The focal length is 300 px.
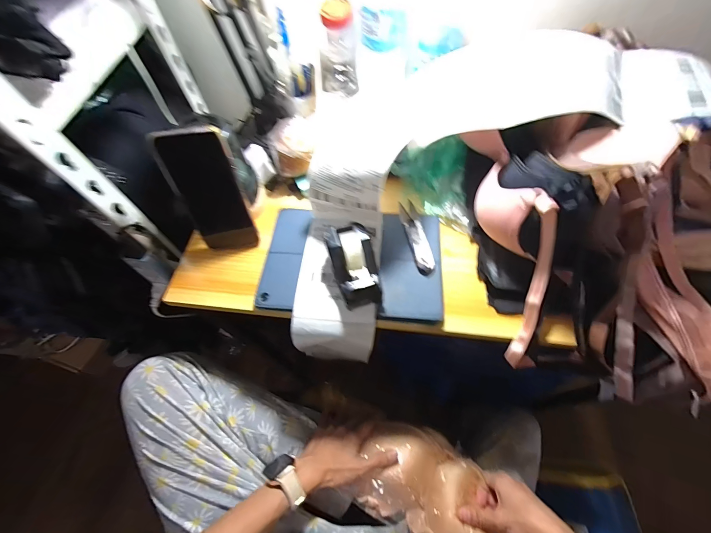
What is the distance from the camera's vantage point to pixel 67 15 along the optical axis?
0.979ft

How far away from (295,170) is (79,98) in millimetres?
247

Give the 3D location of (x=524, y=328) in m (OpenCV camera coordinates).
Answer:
(0.200, 0.073, 0.356)

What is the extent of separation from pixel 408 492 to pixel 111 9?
0.703 meters

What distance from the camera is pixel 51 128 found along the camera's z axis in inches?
11.81

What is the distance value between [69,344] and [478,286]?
0.912m

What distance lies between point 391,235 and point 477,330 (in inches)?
6.51

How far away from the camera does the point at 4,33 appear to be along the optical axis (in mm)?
251

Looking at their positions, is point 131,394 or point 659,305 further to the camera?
point 131,394

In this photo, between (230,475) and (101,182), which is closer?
(101,182)

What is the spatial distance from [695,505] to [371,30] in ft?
4.349

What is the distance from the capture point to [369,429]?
0.475 m

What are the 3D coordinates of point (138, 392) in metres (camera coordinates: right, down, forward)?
(-0.296, 0.172, 0.413)

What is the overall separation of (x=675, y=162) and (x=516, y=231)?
0.155 m

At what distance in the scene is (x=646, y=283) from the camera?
0.333 m

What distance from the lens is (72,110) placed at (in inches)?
12.50

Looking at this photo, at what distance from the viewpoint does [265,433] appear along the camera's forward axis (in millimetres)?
438

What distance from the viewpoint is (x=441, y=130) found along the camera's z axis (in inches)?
16.27

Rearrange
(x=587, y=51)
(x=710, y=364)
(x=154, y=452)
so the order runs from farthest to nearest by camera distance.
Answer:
(x=154, y=452)
(x=587, y=51)
(x=710, y=364)

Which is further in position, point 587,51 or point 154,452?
point 154,452

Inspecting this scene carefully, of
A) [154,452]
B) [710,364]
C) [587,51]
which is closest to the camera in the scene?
[710,364]

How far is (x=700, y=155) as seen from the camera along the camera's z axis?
0.321 meters

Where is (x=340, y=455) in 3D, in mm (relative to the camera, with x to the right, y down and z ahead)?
(-21, 261, 419)
